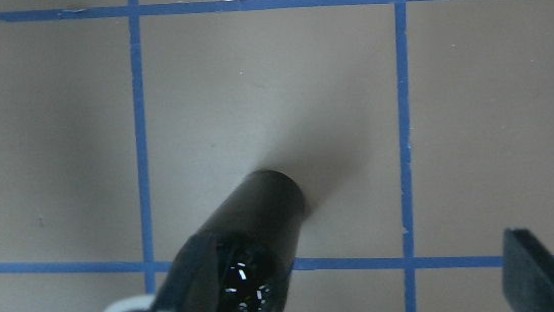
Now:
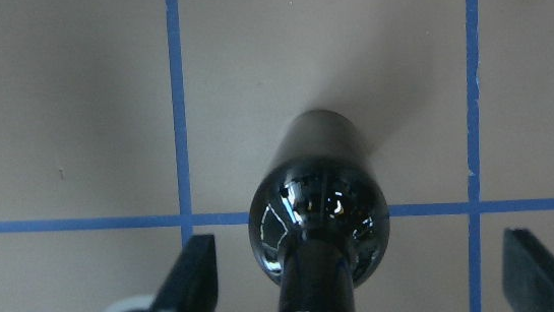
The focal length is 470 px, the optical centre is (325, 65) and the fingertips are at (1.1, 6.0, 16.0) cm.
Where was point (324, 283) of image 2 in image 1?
out of view
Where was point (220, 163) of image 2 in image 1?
[178, 216]
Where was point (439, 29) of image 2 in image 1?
[373, 99]
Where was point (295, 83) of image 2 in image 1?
[244, 146]
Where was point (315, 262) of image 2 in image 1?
out of view
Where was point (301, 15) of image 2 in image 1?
[250, 85]
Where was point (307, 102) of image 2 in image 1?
[255, 162]
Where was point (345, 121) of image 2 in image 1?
[288, 180]
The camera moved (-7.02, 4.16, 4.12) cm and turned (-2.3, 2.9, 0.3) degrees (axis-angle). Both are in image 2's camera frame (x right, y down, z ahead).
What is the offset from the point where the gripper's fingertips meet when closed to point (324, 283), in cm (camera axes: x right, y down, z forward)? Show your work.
Match in image 1: out of view, so can't triangulate
Estimated depth ≈ 17.5 cm
Right of the camera = (x - centre x) × depth / focal length = (324 - 325) × 17.5 / 470 = 0.0 cm
Down from the camera = (y - centre y) × depth / focal length = (283 - 65) × 17.5 / 470 = 8.1 cm
Offset = (right, down, depth) - fingertips = (0.0, 8.1, 17.5) - (1.1, 6.0, 16.0) = (-1.1, 2.1, 1.5) cm
Between the fingers? no
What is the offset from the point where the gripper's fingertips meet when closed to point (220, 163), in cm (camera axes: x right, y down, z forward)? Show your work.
Match in image 1: (178, 216)
Lens distortion: small
Corrected for the turn = (178, 216) rotated by (2.3, -2.9, -0.3) degrees = (154, 199)
Parallax in x = 154 - 220 = -66 px
Pixels from centre = 154 - 325 = -171 px
Depth = (focal length × move right - pixels from centre × move ahead) / parallax = (470 × (-7.02) - (-171) × 4.12) / (-66) = (-3299.4 - (-704.52)) / (-66) = -2594.88 / (-66) = 39.3 cm
Right of the camera = (x - centre x) × depth / focal length = (220 - 325) × 39.3 / 470 = -8.8 cm
Down from the camera = (y - centre y) × depth / focal length = (163 - 65) × 39.3 / 470 = 8.2 cm
Offset = (right, down, depth) - fingertips = (-8.8, 8.2, 39.3) - (1.1, 6.0, 16.0) = (-9.9, 2.2, 23.3) cm
Between the fingers? no
